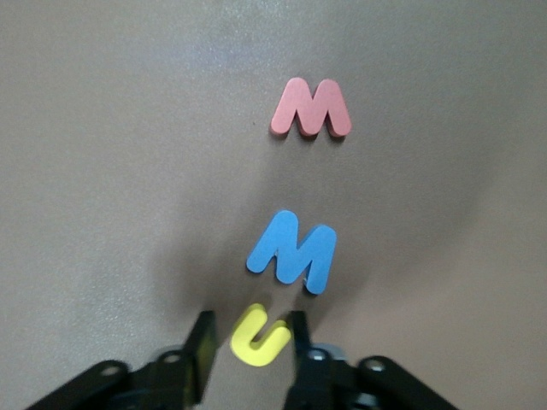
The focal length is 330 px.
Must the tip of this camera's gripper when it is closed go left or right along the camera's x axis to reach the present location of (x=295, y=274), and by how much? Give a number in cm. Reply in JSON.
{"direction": "right", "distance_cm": 2.0}

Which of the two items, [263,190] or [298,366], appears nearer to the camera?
[298,366]

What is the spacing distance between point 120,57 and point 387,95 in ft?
0.402

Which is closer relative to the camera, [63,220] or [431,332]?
[63,220]

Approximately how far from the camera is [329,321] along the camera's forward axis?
166mm

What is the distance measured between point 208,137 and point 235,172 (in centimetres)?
1.9

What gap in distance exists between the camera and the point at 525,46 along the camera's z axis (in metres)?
0.162

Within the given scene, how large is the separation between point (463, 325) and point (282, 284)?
0.101 metres

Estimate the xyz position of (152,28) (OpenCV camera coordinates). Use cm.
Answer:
(-5.3, -7.7, 14.3)

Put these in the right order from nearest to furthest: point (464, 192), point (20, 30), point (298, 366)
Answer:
point (298, 366)
point (20, 30)
point (464, 192)

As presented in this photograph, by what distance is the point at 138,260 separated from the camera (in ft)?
0.499

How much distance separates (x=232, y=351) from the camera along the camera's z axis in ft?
0.531

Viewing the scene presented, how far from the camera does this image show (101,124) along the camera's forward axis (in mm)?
144

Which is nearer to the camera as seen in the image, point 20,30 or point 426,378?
point 20,30

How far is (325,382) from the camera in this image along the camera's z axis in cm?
9.7

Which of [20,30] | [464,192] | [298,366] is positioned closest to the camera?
[298,366]

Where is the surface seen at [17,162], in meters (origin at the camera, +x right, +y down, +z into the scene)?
(-0.112, -0.019, 0.142)

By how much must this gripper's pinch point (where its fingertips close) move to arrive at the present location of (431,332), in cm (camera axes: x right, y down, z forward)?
(9.3, 0.7, 0.9)

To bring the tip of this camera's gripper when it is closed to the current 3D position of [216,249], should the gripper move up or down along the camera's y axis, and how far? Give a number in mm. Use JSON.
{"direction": "up", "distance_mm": 39}

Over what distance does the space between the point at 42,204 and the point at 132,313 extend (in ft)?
0.207

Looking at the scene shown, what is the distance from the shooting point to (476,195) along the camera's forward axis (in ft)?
0.549

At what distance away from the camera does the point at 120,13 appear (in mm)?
141

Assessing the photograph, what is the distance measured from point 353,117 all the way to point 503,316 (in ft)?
0.441

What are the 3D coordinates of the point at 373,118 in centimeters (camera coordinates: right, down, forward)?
(4.7, -4.2, 15.7)

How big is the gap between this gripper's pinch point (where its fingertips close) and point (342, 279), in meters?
0.050

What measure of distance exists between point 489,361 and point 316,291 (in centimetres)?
10.8

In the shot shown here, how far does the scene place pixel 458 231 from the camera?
168 millimetres
